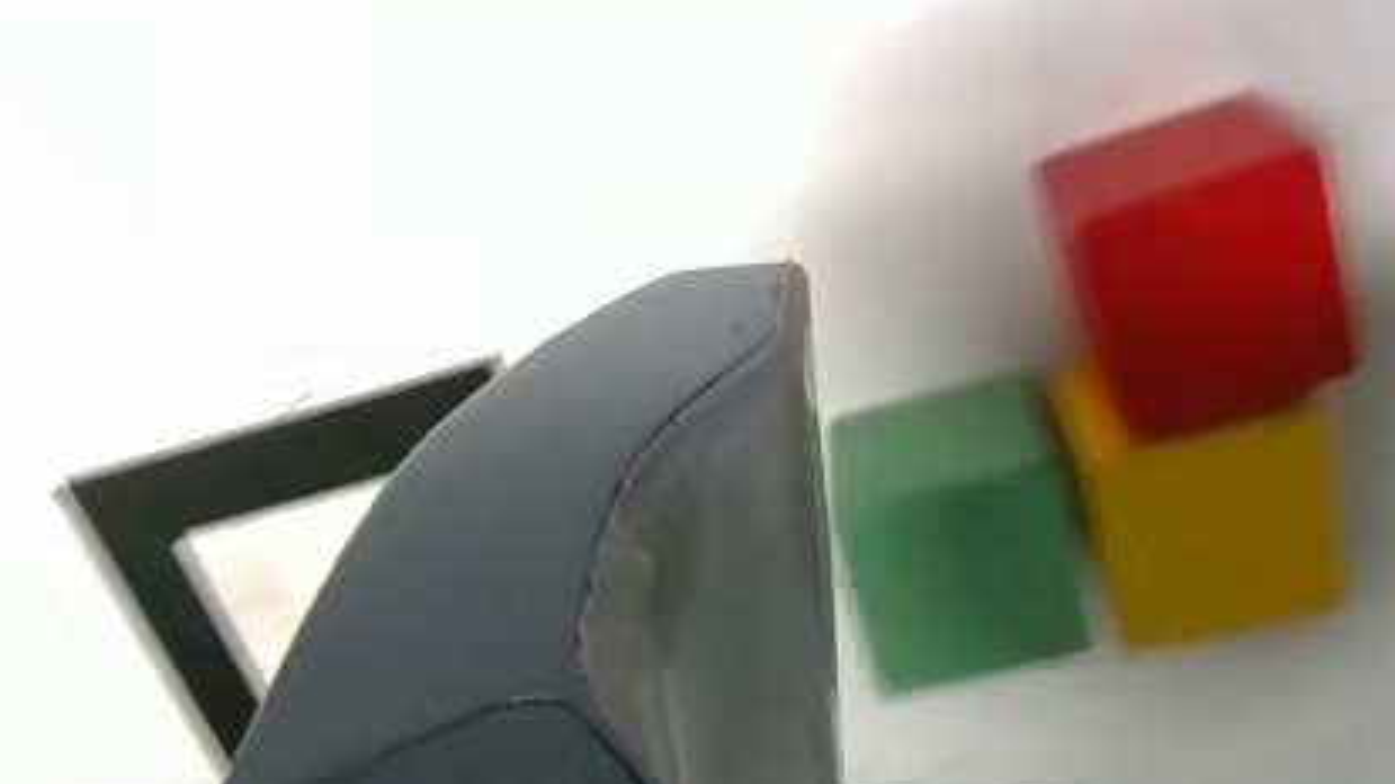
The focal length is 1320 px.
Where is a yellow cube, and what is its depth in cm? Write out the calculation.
Location: (1214, 525)
Edges: (1088, 513), (1327, 455)
Apparent size = √((1327 - 1088)² + (513 - 455)²) = 246 px
Actual size ≈ 4.1 cm
Depth = focal length × actual size / apparent size = 1320 × 4.1 / 246 = 22.0 cm
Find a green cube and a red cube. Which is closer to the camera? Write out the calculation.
Green cube: pixel (957, 525), depth ≈ 22.7 cm
Red cube: pixel (1190, 221), depth ≈ 20.3 cm
Comparison: 20.3 < 22.7
Closer: red cube
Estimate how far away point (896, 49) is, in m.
0.23
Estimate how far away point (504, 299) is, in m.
0.25
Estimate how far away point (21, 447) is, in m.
0.27
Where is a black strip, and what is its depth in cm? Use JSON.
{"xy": [146, 501], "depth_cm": 27.0}
